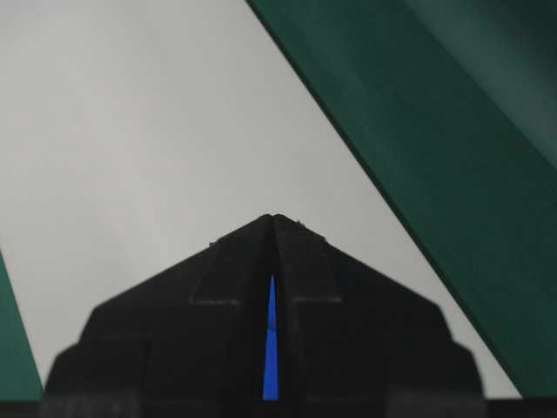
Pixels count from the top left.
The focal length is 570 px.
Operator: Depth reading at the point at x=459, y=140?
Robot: 392 mm
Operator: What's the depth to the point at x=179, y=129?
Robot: 391 mm
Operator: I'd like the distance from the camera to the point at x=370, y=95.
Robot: 411 mm
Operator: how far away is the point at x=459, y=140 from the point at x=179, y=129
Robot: 194 mm
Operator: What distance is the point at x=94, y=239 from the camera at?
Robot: 360 mm
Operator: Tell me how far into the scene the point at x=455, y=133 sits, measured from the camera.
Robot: 394 mm
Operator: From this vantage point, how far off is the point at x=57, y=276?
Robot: 351 mm
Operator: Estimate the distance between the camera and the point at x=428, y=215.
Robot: 364 mm
